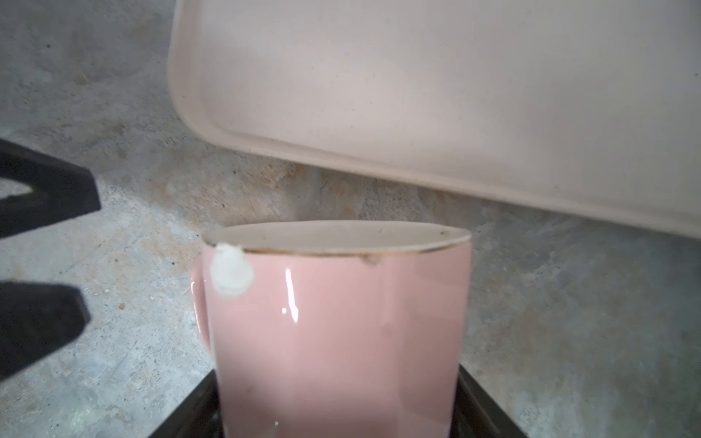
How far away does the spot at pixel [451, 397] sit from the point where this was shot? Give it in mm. 66
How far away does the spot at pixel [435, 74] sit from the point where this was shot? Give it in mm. 132
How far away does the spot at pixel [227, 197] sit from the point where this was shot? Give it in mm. 142
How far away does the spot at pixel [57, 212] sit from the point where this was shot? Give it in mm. 83
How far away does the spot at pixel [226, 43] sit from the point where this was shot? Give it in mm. 139
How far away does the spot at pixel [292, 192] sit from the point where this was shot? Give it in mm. 139
